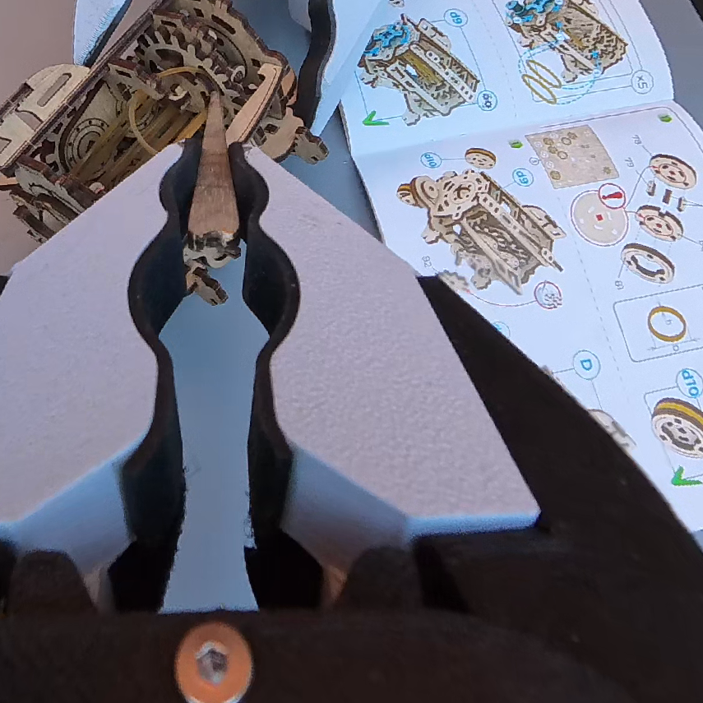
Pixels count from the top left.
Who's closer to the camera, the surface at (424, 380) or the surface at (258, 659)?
It's the surface at (258, 659).
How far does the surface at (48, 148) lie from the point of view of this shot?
It's roughly 6.5 in from the lens.
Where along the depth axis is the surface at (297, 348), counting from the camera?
Looks like 3.4 in.
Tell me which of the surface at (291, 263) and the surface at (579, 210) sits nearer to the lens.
The surface at (291, 263) is the nearer one.
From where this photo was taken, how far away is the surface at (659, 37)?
Roughly 11.7 in.
